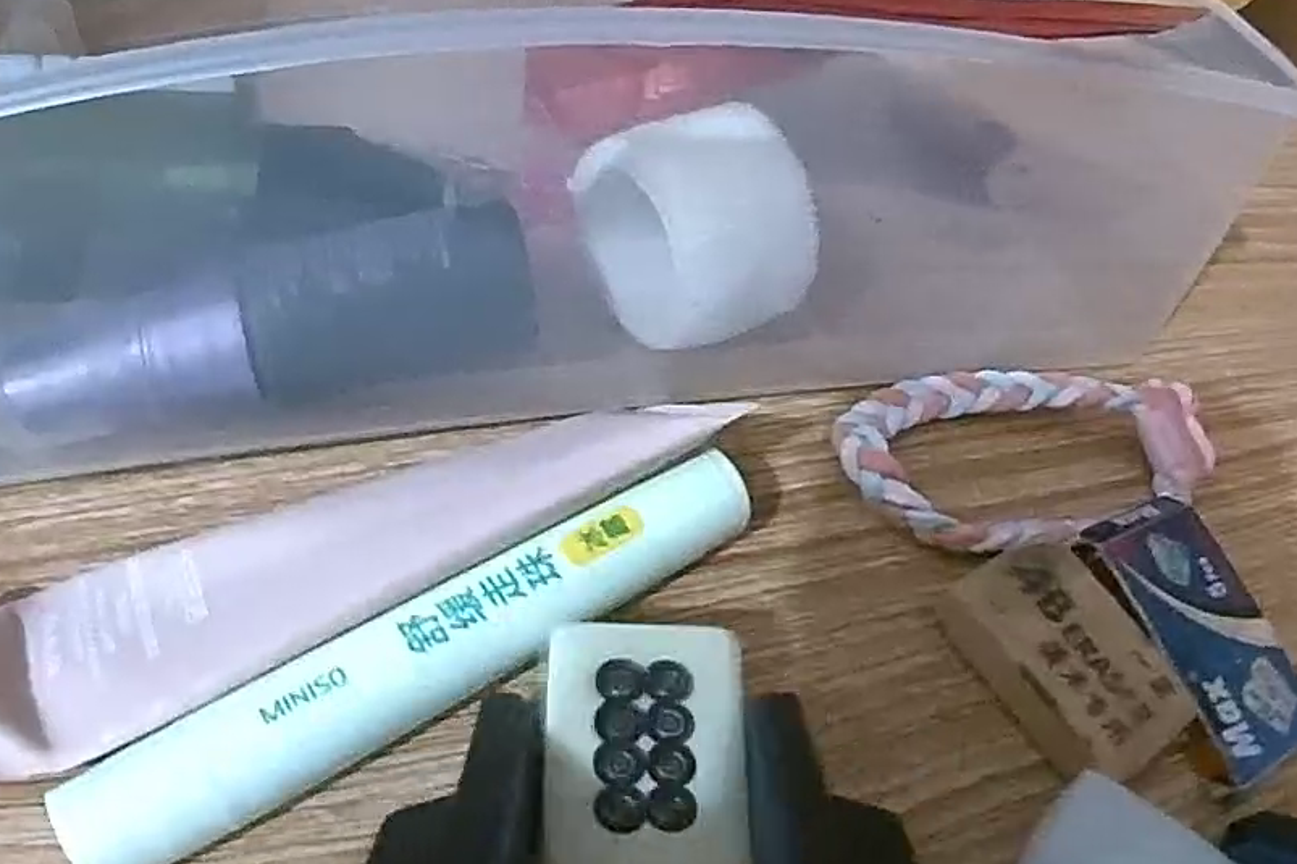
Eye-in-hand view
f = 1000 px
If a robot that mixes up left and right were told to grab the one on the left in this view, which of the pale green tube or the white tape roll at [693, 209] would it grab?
the white tape roll

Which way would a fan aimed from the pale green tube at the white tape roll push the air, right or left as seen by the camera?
right

